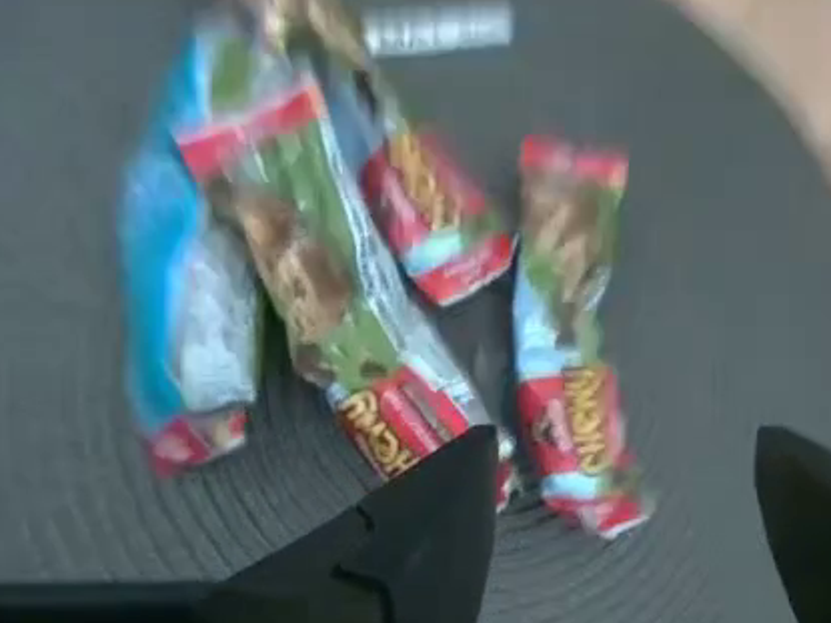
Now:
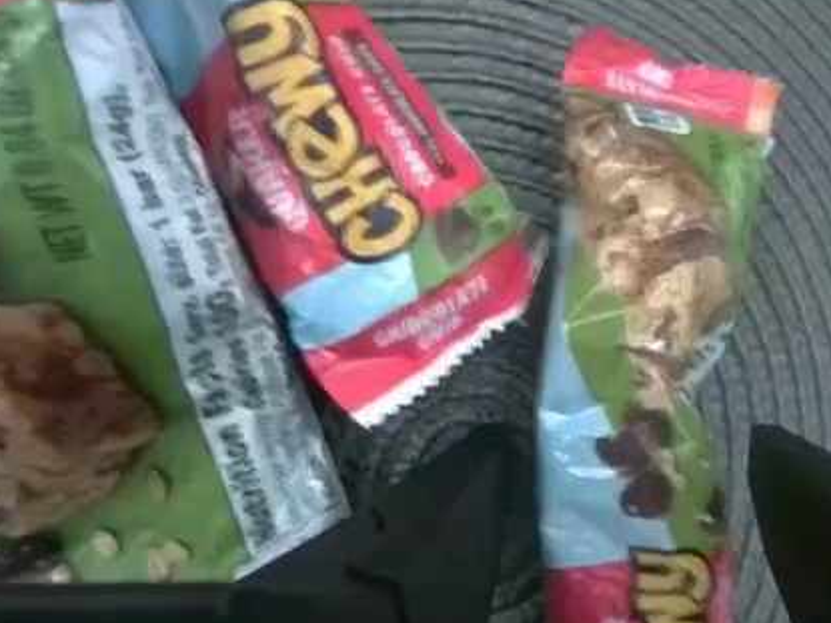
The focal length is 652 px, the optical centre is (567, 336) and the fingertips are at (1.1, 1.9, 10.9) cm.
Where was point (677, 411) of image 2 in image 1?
[581, 304]
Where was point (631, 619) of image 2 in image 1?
[563, 400]
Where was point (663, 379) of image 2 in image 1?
[572, 288]
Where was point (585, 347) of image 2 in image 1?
[534, 275]
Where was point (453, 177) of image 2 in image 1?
[474, 205]
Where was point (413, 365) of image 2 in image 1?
[461, 286]
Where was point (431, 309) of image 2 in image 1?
[468, 262]
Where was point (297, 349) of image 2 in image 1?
[409, 277]
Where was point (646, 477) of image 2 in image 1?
[565, 332]
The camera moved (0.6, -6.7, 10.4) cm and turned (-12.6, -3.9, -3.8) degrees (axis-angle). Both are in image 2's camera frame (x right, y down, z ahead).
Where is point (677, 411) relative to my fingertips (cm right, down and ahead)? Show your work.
Match in image 1: (581, 304)
Lens distortion: small
Corrected for the turn = (581, 304) rotated by (12.6, 3.9, 3.8) degrees = (634, 158)
Disparity in y = 158 - 411 = -253 px
Pixels from centre = 158 - 336 = -178 px
Depth = (focal length · move down - pixels from centre · move ahead) / disparity = (652 · (-6.7) - (-178) · 10.4) / (-253) = (-4368.4 - (-1851.2)) / (-253) = -2517.2 / (-253) = 9.9 cm
Right of the camera = (x - centre x) · depth / focal length = (677 - 567) · 9.9 / 652 = 1.7 cm
Down from the camera = (y - centre y) · depth / focal length = (411 - 336) · 9.9 / 652 = 1.1 cm
Offset = (right, down, depth) - fingertips = (1.7, 1.1, 9.9) - (1.1, 1.9, 10.9) = (0.6, -0.8, -1.0) cm
Between the fingers? yes
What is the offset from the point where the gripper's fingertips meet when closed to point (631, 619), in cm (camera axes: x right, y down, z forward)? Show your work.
Match in image 1: (563, 400)
Lens distortion: small
Corrected for the turn = (563, 400) rotated by (12.6, 3.9, 3.8) degrees = (608, 257)
Disparity in y = 257 - 619 = -362 px
Pixels from centre = 257 - 336 = -79 px
Depth = (focal length · move down - pixels from centre · move ahead) / disparity = (652 · (-6.7) - (-79) · 10.4) / (-362) = (-4368.4 - (-821.6)) / (-362) = -3546.8 / (-362) = 9.8 cm
Right of the camera = (x - centre x) · depth / focal length = (631 - 567) · 9.8 / 652 = 1.0 cm
Down from the camera = (y - centre y) · depth / focal length = (619 - 336) · 9.8 / 652 = 4.3 cm
Offset = (right, down, depth) - fingertips = (1.0, 4.3, 9.8) - (1.1, 1.9, 10.9) = (-0.1, 2.4, -1.1) cm
Between the fingers? no
